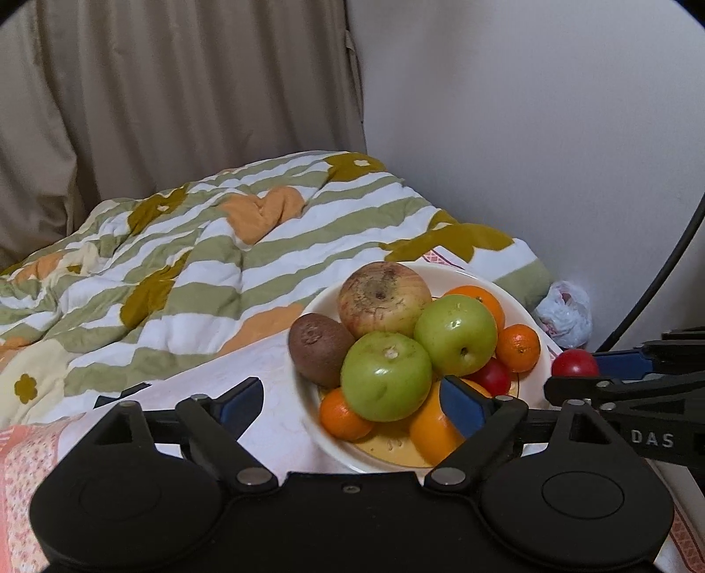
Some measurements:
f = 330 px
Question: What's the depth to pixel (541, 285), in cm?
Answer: Around 47.9 cm.

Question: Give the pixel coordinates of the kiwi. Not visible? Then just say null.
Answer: (317, 348)

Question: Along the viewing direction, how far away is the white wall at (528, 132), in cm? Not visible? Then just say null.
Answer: Looks like 57.8 cm.

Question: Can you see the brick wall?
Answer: no

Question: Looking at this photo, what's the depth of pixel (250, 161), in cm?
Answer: The camera is 121.1 cm from pixel (250, 161).

